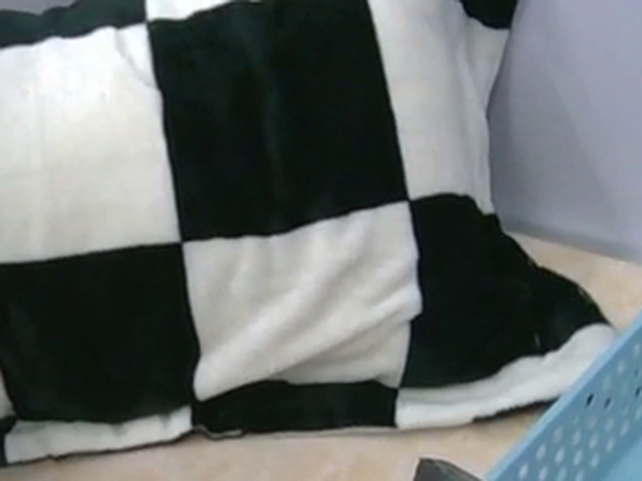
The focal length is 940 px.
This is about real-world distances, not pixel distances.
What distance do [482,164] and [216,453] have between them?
27.2cm

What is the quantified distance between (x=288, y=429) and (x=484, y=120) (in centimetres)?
26.2

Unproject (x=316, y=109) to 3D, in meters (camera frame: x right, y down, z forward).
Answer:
(-0.005, -0.080, 0.607)

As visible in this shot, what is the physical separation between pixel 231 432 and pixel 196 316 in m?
0.086

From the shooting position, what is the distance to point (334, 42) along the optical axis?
624 mm

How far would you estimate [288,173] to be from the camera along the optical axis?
595mm

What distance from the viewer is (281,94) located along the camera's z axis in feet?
1.989

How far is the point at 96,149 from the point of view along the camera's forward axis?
23.59 inches

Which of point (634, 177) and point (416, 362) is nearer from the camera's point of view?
point (416, 362)

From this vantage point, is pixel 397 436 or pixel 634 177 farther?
pixel 634 177

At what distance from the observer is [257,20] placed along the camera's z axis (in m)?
0.628

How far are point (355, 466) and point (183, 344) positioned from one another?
0.449 feet

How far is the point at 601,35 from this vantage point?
68.0 centimetres

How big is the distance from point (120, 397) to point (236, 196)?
6.49 inches

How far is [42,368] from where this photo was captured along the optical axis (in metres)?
0.624

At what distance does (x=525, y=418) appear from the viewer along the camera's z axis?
605 millimetres

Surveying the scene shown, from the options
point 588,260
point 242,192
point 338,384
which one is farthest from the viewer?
point 588,260

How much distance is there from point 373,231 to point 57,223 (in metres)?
0.200

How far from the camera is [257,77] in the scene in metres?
0.609

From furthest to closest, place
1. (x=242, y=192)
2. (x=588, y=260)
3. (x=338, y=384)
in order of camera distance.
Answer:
(x=588, y=260), (x=338, y=384), (x=242, y=192)

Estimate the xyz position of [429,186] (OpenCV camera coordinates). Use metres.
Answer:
(0.066, -0.033, 0.615)

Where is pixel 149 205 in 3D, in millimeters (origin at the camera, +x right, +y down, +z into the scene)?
(-110, -22, 598)
